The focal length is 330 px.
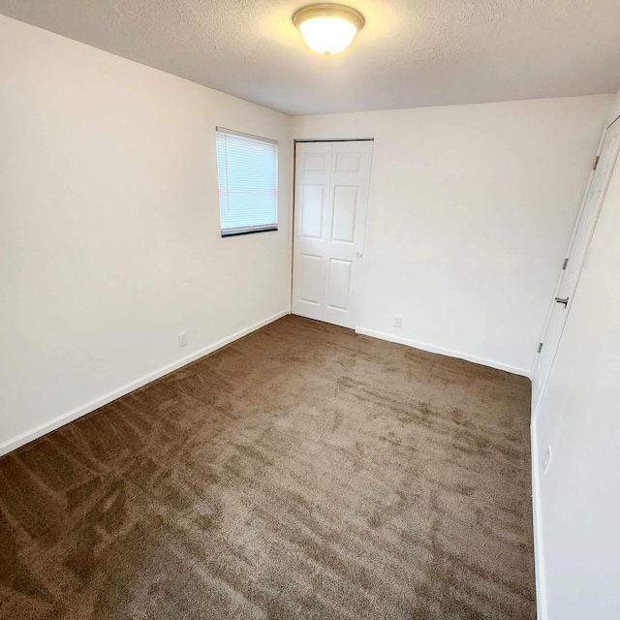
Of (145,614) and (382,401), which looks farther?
(382,401)

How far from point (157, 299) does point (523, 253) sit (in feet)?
10.0

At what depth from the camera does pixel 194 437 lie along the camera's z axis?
2.09 metres

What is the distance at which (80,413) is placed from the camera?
2.23 m

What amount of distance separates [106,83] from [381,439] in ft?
9.22

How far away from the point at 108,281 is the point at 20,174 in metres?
0.73

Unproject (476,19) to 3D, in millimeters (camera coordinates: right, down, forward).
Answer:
(699, -1221, 1371)

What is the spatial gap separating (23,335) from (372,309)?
2952 mm

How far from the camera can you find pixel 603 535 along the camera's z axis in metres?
0.92

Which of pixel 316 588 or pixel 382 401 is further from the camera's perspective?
pixel 382 401

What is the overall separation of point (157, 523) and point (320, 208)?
314cm

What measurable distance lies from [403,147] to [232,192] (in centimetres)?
165

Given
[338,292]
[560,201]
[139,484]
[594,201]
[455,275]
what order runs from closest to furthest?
[139,484] < [594,201] < [560,201] < [455,275] < [338,292]

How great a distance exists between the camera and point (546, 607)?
3.97 ft

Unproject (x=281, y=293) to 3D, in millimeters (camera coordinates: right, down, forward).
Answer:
(-357, -212, 4070)

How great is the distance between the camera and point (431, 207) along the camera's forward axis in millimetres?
3059

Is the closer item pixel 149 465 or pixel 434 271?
pixel 149 465

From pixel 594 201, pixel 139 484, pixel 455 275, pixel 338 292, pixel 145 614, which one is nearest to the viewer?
pixel 145 614

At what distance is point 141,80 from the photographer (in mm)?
2133

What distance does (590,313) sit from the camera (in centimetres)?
155

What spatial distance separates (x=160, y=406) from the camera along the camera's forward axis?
2.38 metres

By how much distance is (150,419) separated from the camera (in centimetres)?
224

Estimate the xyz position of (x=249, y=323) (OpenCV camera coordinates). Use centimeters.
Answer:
(-68, 15, 365)
